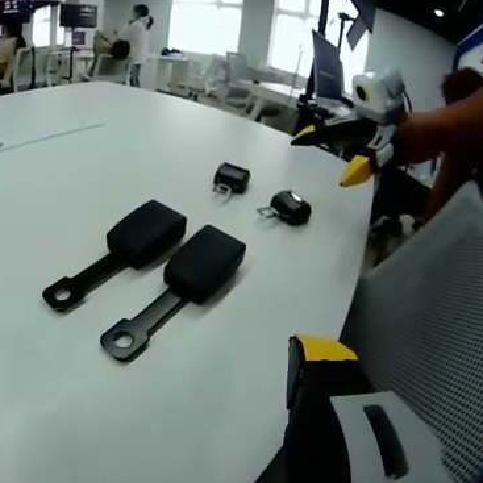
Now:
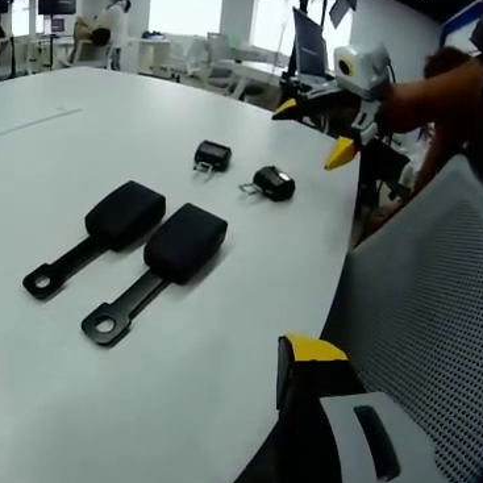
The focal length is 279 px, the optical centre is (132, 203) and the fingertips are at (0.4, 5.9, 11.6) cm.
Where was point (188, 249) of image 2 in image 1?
[207, 270]
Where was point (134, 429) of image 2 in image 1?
[147, 442]
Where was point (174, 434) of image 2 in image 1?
[185, 448]
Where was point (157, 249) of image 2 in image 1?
[177, 269]
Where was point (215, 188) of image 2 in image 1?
[233, 210]
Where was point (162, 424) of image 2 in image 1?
[175, 438]
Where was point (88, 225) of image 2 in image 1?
[110, 242]
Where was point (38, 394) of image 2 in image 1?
[53, 403]
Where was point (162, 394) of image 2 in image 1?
[176, 409]
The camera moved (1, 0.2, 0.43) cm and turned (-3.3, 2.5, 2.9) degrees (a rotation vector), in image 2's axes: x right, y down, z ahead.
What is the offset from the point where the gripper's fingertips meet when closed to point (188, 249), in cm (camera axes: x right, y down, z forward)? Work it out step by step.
In image 1: (207, 270)
Lens distortion: small
Without the rotation = (207, 270) rotated by (3.3, -2.5, -2.9) degrees = (196, 249)
Shift in x = 196 − 188 = 8 px, too small to triangulate
Estimated depth ≈ 22.8 cm
Right of the camera ≈ 4.7 cm
Down from the camera ≈ 3.9 cm
From the fingertips = (right, down, depth) − fingertips = (4.7, 3.9, 22.8) − (0.4, 5.9, 11.6) = (4.3, -2.0, 11.2) cm
Is that point where the fingertips would close? no
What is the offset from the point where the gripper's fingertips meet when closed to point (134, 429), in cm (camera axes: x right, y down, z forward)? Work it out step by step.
In image 1: (147, 442)
Lens distortion: too large to triangulate
Estimated depth ≈ 13.2 cm
Right of the camera ≈ 0.1 cm
Down from the camera ≈ 14.1 cm
From the fingertips = (right, down, depth) − fingertips = (0.1, 14.1, 13.2) − (0.4, 5.9, 11.6) = (-0.3, 8.2, 1.6) cm
Is that point where the fingertips would close? no
